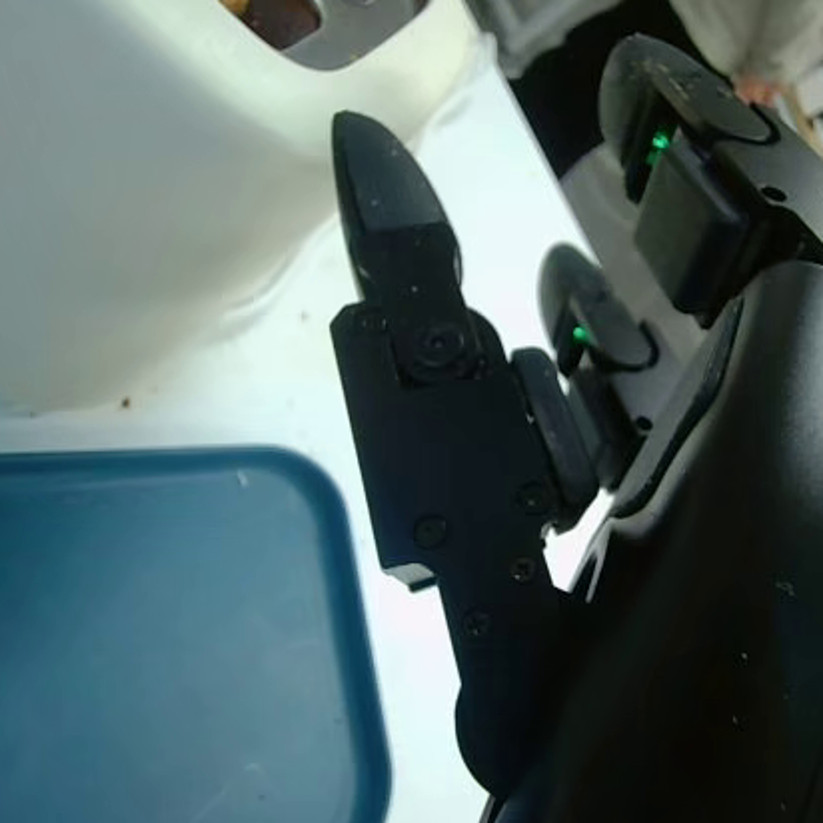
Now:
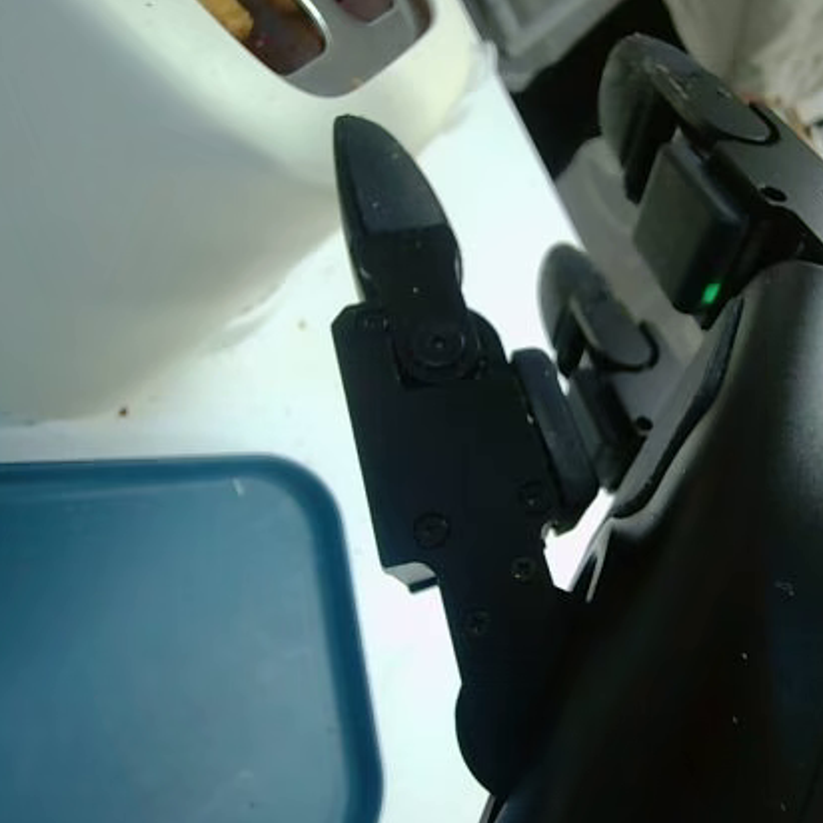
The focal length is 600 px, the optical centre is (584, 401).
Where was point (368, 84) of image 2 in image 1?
[364, 59]
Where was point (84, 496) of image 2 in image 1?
[87, 487]
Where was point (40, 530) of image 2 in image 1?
[43, 521]
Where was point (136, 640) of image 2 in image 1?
[141, 631]
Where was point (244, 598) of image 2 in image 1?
[250, 589]
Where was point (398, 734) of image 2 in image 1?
[406, 726]
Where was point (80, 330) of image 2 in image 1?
[79, 317]
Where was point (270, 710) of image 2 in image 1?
[277, 701]
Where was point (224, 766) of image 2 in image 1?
[231, 758]
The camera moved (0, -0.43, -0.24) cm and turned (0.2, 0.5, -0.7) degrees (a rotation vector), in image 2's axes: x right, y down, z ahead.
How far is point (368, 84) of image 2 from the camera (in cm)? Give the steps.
Same point in image 1: (364, 59)
Lens distortion: small
Corrected for the turn = (364, 59) rotated by (-0.2, -0.5, 0.7) degrees = (363, 58)
Shift in y = 58 - 84 = -26 px
Pixels from centre = 58 - 401 = -343 px
Depth = (focal length * move down - pixels from centre * move ahead) / shift = (600 * (-0.43) - (-343) * (-0.24)) / (-26) = (-258 - 82.32) / (-26) = -340.32 / (-26) = 13.1 cm
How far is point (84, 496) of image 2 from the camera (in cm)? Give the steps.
Same point in image 1: (87, 487)
Lens distortion: small
Corrected for the turn = (87, 487) rotated by (-0.2, -0.5, 0.7) degrees = (77, 484)
Shift in y = 484 - 496 = -12 px
Pixels from centre = 484 - 401 = 83 px
Depth = (focal length * move down - pixels from centre * move ahead) / shift = (600 * (-0.43) - 83 * (-0.24)) / (-12) = (-258 - (-19.92)) / (-12) = -238.08 / (-12) = 19.8 cm
